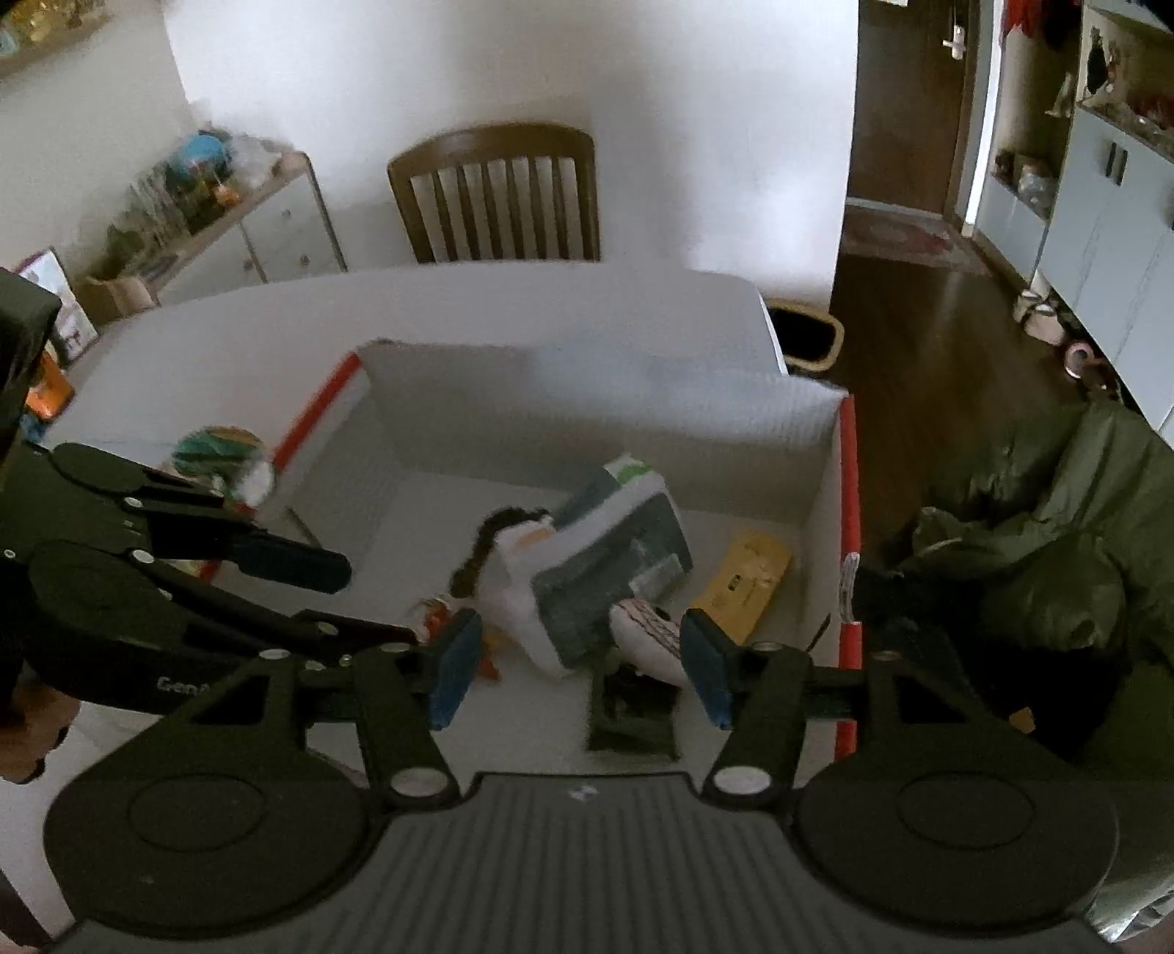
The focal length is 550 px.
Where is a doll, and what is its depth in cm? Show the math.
Position in the image: (646, 639)
Edges: (639, 598), (653, 679)
Apparent span = √((653 − 639)² + (679 − 598)²) = 82 px
Physical span ≈ 3.6 cm
Distance = focal length × physical span / apparent span = 550 × 3.6 / 82 = 24.1 cm
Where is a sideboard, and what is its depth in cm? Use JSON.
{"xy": [243, 212], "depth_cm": 92.0}
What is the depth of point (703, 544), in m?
0.31
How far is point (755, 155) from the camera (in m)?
0.98
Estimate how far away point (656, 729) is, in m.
0.23
